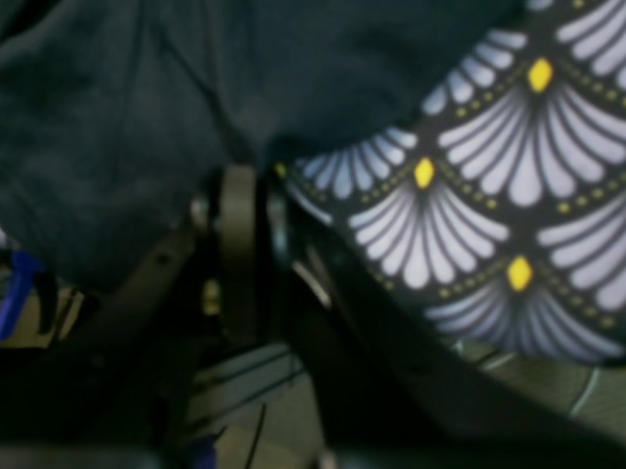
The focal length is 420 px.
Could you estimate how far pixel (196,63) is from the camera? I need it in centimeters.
12.1 centimeters
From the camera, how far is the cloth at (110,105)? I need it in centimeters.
13.7 centimeters
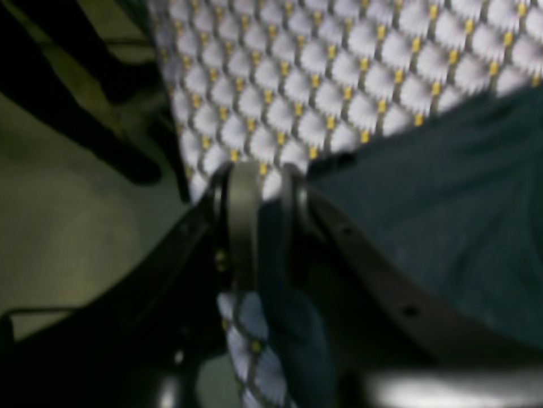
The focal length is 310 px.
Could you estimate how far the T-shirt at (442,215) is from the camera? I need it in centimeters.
21.1 centimeters
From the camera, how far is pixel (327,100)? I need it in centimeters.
24.1 centimeters
